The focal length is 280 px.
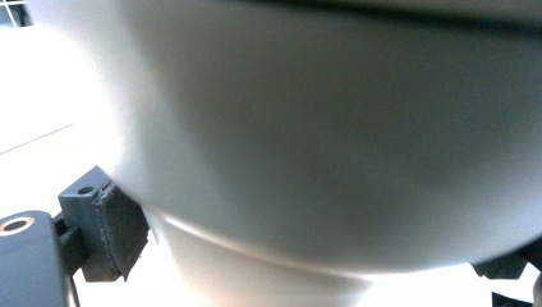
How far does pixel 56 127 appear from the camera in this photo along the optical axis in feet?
0.707

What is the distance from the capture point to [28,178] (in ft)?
0.584

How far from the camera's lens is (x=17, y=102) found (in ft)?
0.722

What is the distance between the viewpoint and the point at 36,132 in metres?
0.204

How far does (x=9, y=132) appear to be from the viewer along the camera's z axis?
0.625ft

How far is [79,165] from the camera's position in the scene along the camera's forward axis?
191 millimetres
